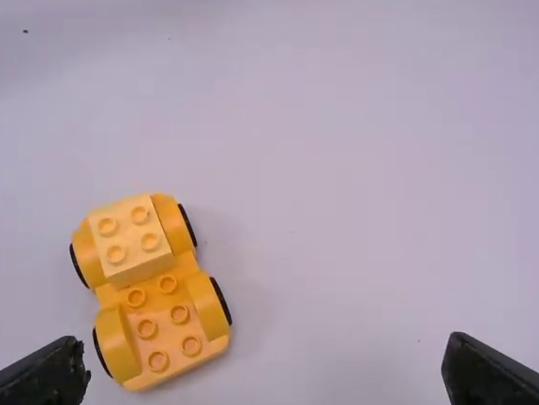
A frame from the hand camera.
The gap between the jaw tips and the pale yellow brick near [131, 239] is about 10.5 cm.
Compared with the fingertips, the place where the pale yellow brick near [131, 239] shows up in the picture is higher.
